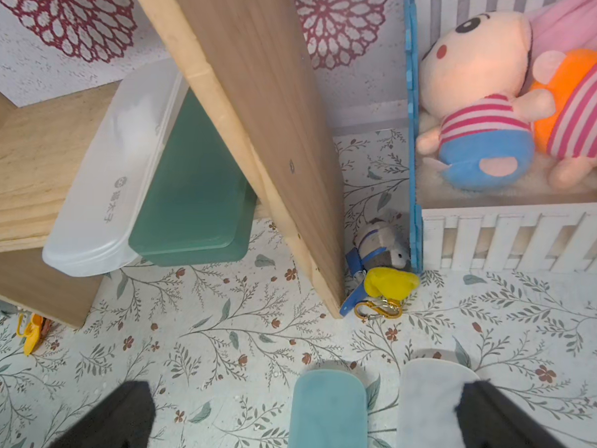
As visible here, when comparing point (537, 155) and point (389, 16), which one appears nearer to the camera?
point (537, 155)

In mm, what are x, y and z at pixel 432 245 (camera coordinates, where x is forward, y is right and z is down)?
(340, 137, 20)

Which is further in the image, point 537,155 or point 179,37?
point 537,155

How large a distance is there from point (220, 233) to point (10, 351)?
53.2 cm

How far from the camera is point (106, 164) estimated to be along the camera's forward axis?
10.53 inches

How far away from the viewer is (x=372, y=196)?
1.510ft

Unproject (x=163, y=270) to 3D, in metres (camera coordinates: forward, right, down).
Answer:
(0.507, -0.202, 0.064)

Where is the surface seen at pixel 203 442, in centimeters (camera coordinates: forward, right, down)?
(36.5, -10.1, 21.6)

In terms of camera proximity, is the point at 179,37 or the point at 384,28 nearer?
the point at 179,37

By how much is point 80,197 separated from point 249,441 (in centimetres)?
27.2

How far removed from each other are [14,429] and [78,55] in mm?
515

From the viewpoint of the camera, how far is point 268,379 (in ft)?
1.237

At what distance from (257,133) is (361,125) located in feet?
1.282

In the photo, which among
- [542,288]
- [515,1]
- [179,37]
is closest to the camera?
[179,37]

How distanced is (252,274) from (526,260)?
0.319 meters

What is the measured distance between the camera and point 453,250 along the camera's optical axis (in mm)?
343

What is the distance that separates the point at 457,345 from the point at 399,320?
2.34 inches

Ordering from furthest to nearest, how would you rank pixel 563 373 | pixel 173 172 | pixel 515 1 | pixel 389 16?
1. pixel 389 16
2. pixel 515 1
3. pixel 563 373
4. pixel 173 172

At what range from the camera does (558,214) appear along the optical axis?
27.3 centimetres

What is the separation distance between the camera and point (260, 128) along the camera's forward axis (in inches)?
7.45

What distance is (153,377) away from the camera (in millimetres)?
420

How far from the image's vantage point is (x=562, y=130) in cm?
30.2

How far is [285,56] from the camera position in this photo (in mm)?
254
